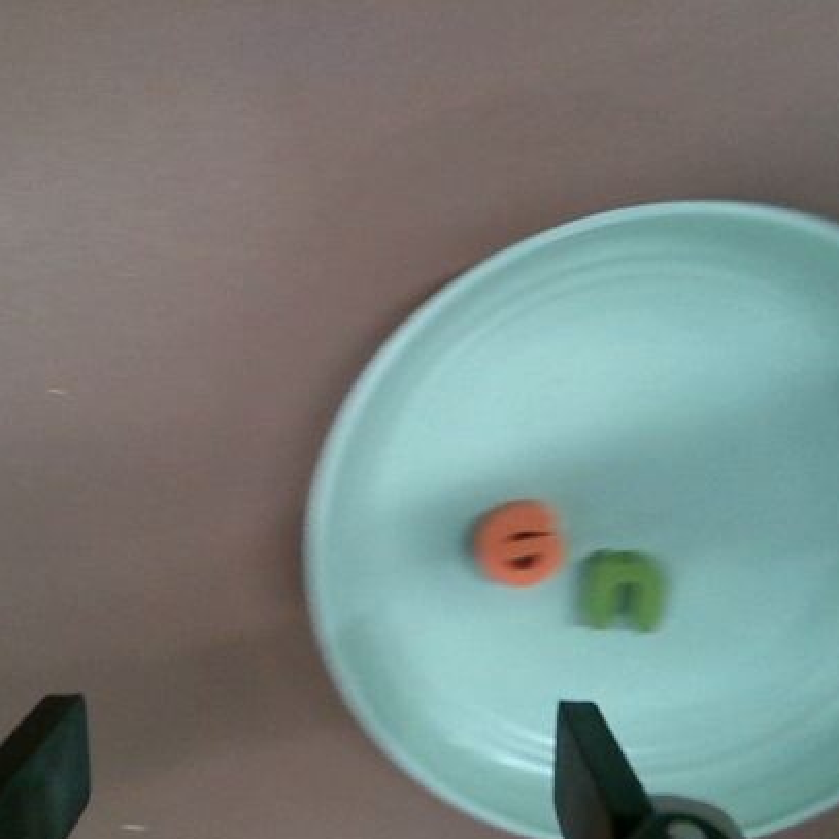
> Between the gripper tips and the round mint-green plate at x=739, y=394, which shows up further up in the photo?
the round mint-green plate at x=739, y=394
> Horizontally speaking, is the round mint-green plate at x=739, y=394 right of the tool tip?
yep
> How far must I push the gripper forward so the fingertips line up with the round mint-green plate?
7.2 cm
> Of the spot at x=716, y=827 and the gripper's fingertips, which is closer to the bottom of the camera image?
the spot at x=716, y=827
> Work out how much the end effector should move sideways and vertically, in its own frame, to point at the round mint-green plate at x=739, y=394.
right by 11.5 cm / up by 6.1 cm
